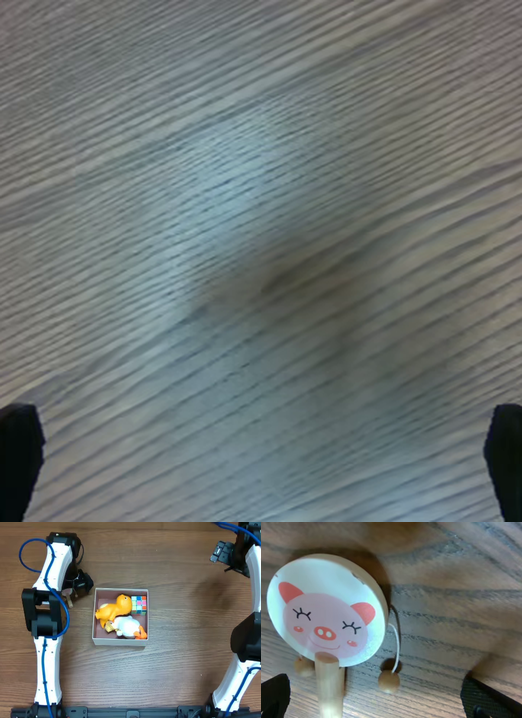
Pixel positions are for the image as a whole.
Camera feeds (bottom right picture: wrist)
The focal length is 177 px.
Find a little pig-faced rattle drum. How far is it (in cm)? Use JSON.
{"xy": [326, 609], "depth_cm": 6.9}
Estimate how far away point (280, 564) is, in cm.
7.2
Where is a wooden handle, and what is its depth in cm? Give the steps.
Location: (328, 688)
Edges: (317, 684), (343, 684)
Size in pixels = 343 - 317 = 26 px
Real size ≈ 1.4 cm
Distance from the camera = focal length · real size / size in pixels = 177 · 1.4 / 26 = 9.5 cm
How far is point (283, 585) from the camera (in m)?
0.07
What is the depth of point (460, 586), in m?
0.07
